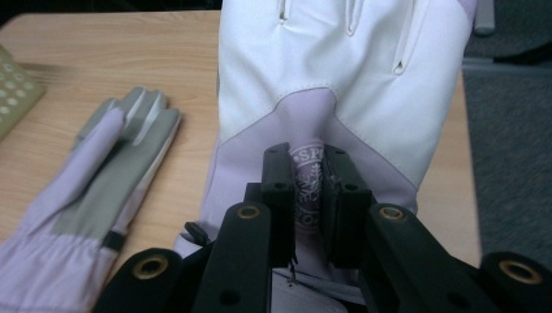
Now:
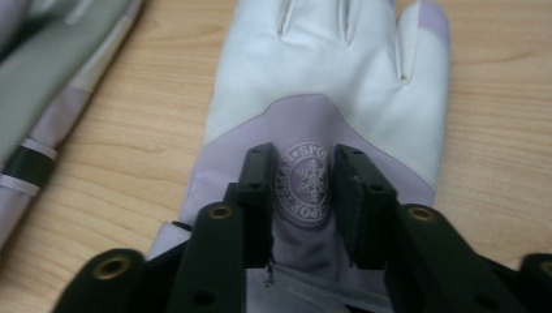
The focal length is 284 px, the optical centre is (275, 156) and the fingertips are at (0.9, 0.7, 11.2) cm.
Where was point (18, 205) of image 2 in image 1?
[107, 266]
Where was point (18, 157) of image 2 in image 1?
[108, 238]
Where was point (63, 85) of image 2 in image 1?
[133, 188]
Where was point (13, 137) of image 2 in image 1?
[107, 225]
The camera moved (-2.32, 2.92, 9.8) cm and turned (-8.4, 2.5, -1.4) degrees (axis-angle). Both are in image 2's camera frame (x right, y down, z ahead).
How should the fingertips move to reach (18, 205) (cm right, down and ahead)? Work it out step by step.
Match in image 1: (107, 266)
Lens distortion: small
Corrected for the turn = (107, 266) rotated by (8.4, -2.5, 1.4) degrees = (96, 218)
Parallax in x = 96 - 18 = 78 px
Pixels from centre = 96 - 275 = -179 px
Depth = (focal length * move right - pixels from centre * move ahead) / parallax = (284 * (-2.32) - (-179) * 9.8) / 78 = (-658.88 - (-1754.2)) / 78 = 1095.32 / 78 = 14.0 cm
Right of the camera: about -12.8 cm
Down from the camera: about 2.5 cm
From the fingertips = (right, down, depth) - fingertips = (-12.8, 2.5, 14.0) - (0.9, 0.7, 11.2) = (-13.7, 1.8, 2.8) cm
Would closing now pinch that exact spot? no
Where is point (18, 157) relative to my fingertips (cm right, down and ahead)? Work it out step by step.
Match in image 1: (108, 238)
Lens distortion: small
Corrected for the turn = (108, 238) rotated by (8.4, -2.5, 1.4) degrees = (95, 192)
Parallax in x = 95 - 18 = 77 px
Pixels from centre = 95 - 275 = -180 px
Depth = (focal length * move right - pixels from centre * move ahead) / parallax = (284 * (-2.32) - (-180) * 9.8) / 77 = (-658.88 - (-1764)) / 77 = 1105.12 / 77 = 14.4 cm
Right of the camera: about -13.2 cm
Down from the camera: about 0.1 cm
From the fingertips = (right, down, depth) - fingertips = (-13.2, 0.1, 14.4) - (0.9, 0.7, 11.2) = (-14.1, -0.6, 3.2) cm
Would closing now pinch that exact spot? no
